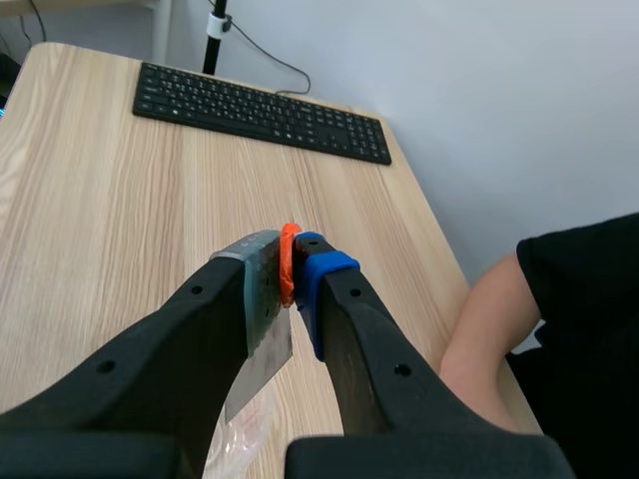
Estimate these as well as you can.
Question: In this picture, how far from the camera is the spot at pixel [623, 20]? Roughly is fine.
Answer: approx. 0.54 m

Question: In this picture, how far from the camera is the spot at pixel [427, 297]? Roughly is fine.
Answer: approx. 0.52 m

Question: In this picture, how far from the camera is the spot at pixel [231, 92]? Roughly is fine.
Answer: approx. 0.63 m

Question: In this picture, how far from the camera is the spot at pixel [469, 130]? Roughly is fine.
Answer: approx. 0.72 m

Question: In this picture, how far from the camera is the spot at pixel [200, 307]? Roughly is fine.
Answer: approx. 0.08 m

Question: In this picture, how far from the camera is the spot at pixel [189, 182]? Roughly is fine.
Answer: approx. 0.50 m

